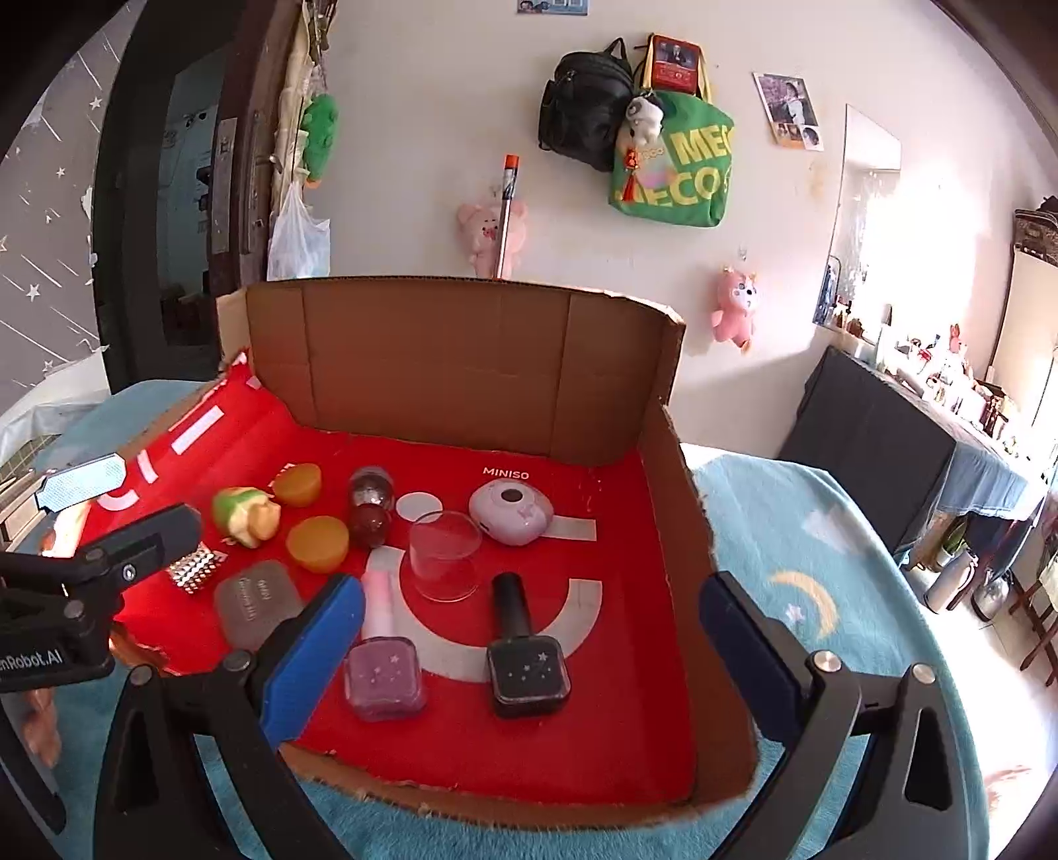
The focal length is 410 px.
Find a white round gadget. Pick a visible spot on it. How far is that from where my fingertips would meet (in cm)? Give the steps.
Where the fingertips would meet: pixel (533, 571), depth: about 12.9 cm
White round gadget: pixel (512, 512), depth: about 24.1 cm
Forward = object depth - fingertip depth = 24.1 - 12.9 = 11.2 cm
Right of the fingertips: about -1.1 cm
Down from the fingertips: about -0.5 cm
Total distance = sqrt(forward^2 + right^2 + down^2) = sqrt(11.2^2 + (-1.1)^2 + (-0.5)^2) = 11.3 cm
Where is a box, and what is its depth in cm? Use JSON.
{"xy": [560, 374], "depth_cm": 28.6}
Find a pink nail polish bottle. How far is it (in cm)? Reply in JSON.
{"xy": [383, 676], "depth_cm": 14.5}
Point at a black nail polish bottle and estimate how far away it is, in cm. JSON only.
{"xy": [527, 667], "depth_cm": 15.7}
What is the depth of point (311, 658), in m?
0.074
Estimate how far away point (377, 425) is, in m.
0.324
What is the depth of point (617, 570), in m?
0.235
